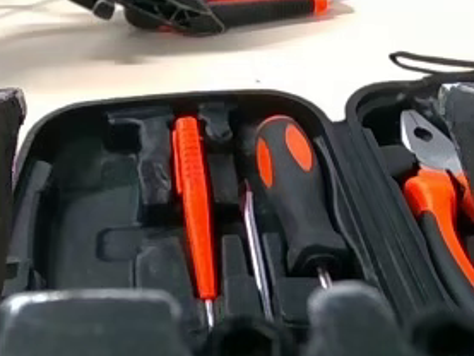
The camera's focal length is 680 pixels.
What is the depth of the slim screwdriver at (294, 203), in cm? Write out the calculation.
True size ≈ 2.3 cm
Edges: (274, 210), (326, 193)
Apparent size = sqrt((326 - 274)^2 + (210 - 193)^2) = 55 px
Distance = focal length * true size / apparent size = 680 * 2.3 / 55 = 28.4 cm
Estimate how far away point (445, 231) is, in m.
0.253
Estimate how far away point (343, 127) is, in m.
0.312
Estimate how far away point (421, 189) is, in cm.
27.0
